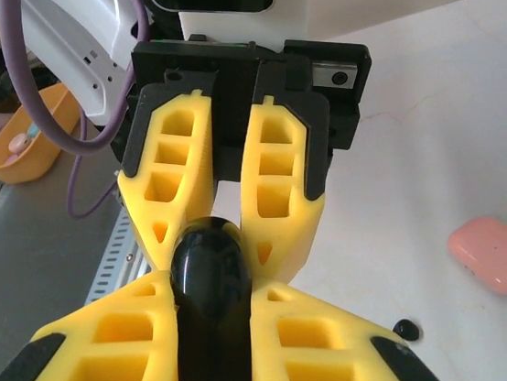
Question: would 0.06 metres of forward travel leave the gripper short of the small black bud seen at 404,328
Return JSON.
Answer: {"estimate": true}

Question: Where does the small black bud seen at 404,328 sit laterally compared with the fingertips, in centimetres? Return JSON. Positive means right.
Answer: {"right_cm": 15}

